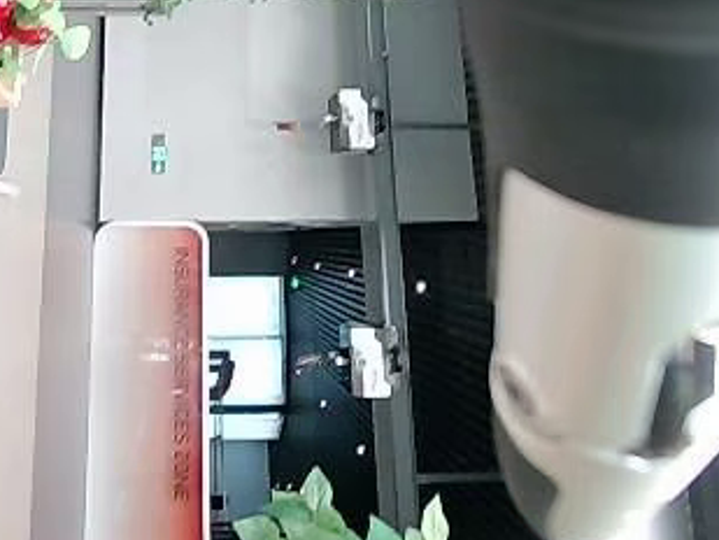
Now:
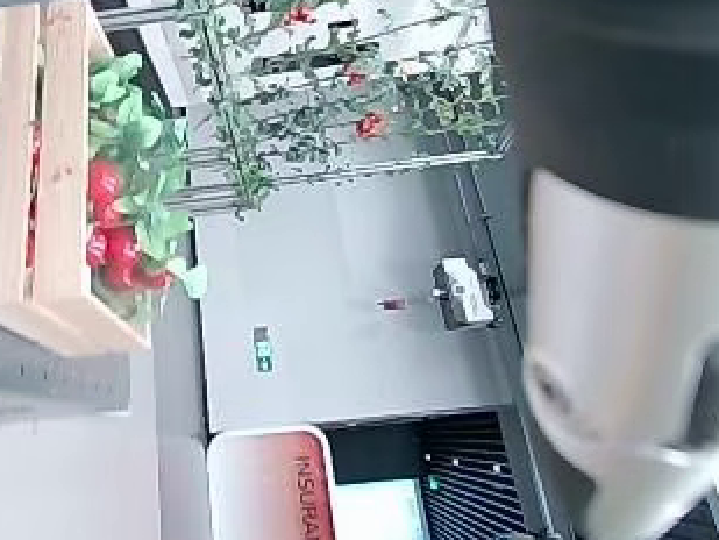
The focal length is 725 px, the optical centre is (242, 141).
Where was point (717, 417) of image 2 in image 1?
on the gripper
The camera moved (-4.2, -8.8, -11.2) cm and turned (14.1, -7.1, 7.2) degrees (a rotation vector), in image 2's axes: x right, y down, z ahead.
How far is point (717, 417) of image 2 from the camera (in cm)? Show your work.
Same point in image 1: it moves with the camera, so can't triangulate
Depth by eye ≈ 8.4 cm
